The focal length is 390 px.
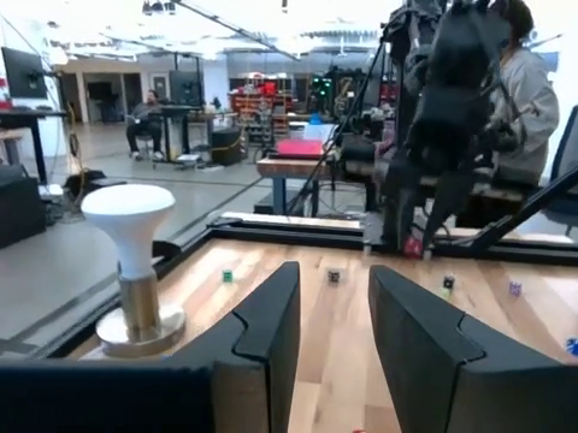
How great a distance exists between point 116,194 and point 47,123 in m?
4.024

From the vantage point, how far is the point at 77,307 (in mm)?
2117

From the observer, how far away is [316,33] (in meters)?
4.576

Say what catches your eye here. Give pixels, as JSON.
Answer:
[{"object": "person", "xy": [520, 84]}]

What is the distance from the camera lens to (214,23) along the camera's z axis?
182.11 inches

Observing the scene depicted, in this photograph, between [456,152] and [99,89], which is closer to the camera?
[456,152]

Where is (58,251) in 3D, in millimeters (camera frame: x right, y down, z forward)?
(-1653, 256, 2825)

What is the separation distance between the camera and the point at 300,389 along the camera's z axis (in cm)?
36.2

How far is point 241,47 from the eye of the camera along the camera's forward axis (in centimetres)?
471.5

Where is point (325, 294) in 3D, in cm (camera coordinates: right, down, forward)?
(5.0, 10.6, 53.0)

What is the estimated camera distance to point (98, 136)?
4.938 m

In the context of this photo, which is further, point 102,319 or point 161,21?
point 161,21

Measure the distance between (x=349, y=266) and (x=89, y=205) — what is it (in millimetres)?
381

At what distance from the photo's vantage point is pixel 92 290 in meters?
2.288

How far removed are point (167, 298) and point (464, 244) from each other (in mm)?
482

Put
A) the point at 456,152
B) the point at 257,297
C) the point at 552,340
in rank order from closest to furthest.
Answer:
1. the point at 257,297
2. the point at 456,152
3. the point at 552,340

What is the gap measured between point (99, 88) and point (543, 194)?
5250 millimetres

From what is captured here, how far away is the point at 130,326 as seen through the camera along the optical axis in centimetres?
43.6
